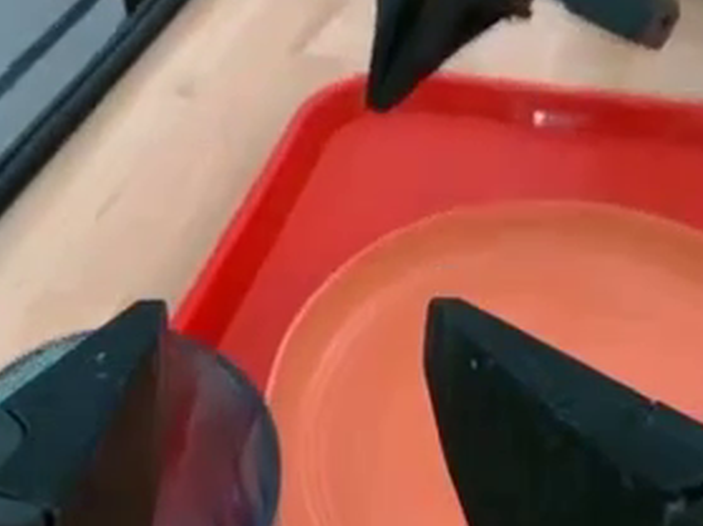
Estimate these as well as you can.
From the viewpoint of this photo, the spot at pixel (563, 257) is 0.409 meters away.
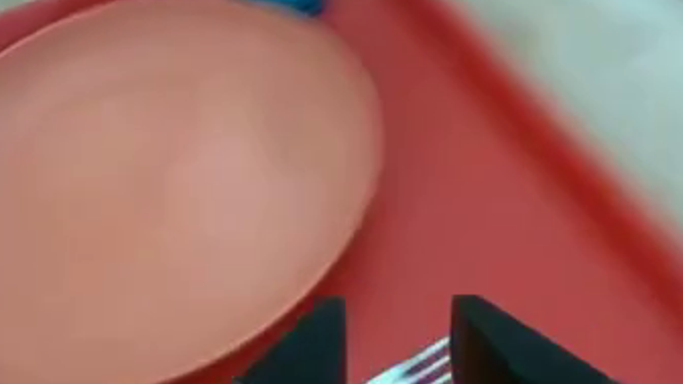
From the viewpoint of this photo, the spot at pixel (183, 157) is 0.353 meters away.
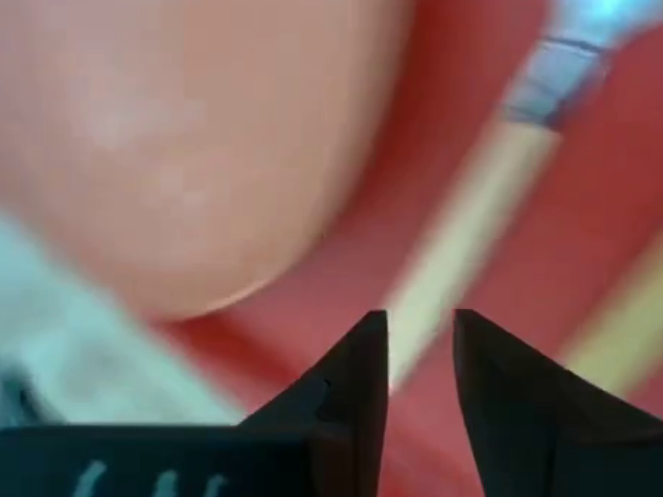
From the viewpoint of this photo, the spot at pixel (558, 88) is 0.115 meters away.
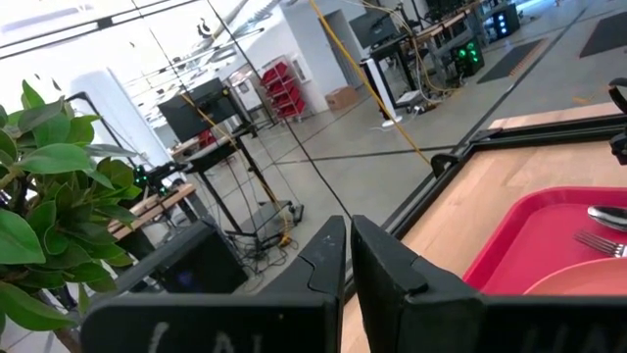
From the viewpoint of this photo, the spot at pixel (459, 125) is 3.406 meters away.
